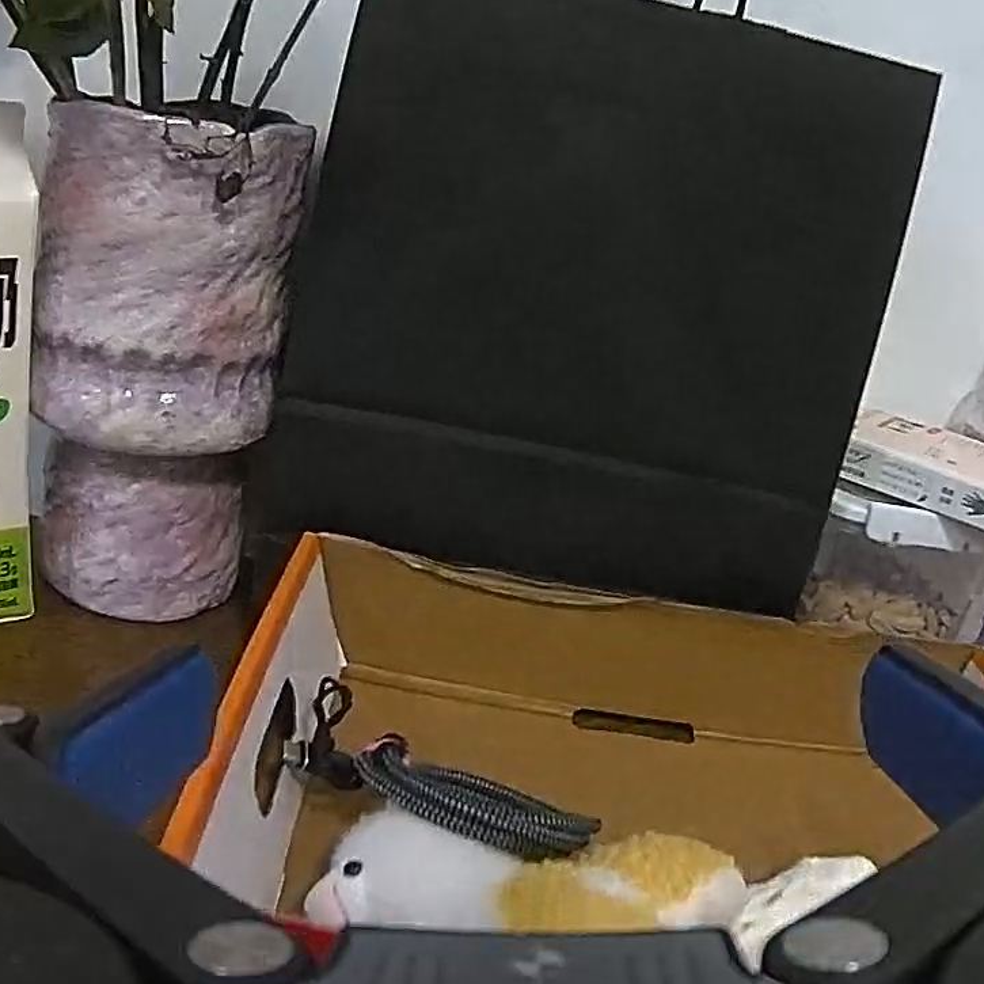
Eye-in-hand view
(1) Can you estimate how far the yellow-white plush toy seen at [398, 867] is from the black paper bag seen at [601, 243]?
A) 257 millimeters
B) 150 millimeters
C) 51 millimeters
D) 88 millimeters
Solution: A
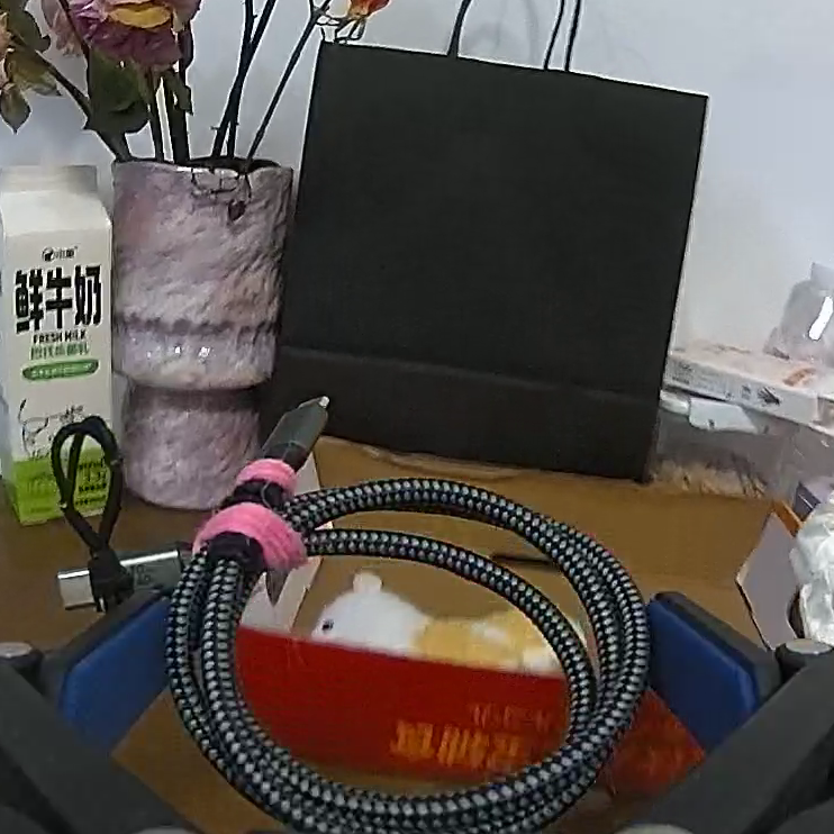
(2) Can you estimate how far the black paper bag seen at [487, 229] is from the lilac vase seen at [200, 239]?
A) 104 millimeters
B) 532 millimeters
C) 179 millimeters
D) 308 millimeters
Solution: C
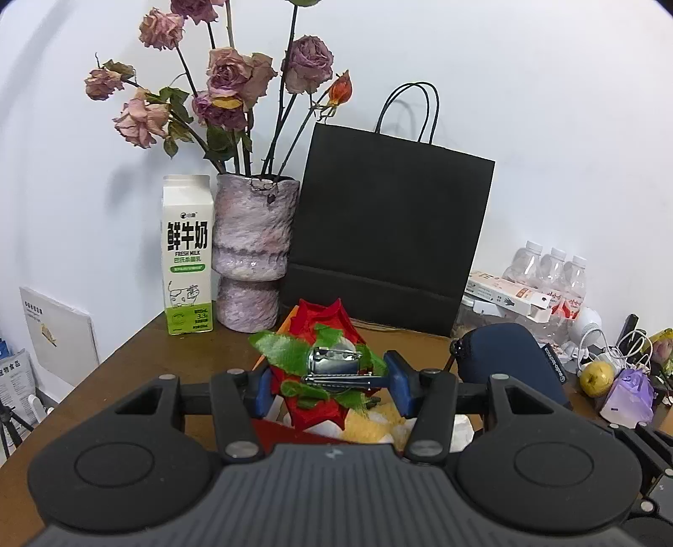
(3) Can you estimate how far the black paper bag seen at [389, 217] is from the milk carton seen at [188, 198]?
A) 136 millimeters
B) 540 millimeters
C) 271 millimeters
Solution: C
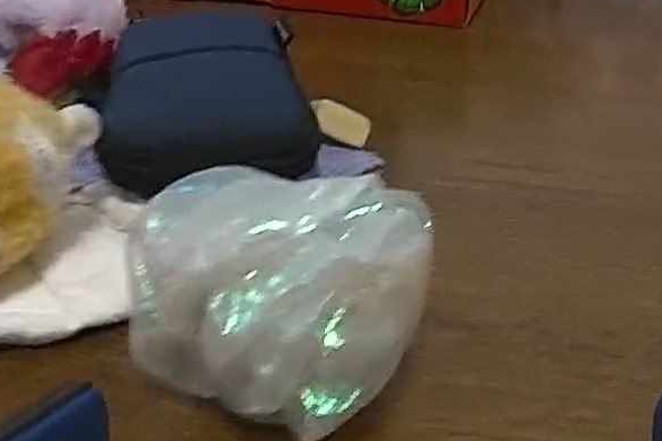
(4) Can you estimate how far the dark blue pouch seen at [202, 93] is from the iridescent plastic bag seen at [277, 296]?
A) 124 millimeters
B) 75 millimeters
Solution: A
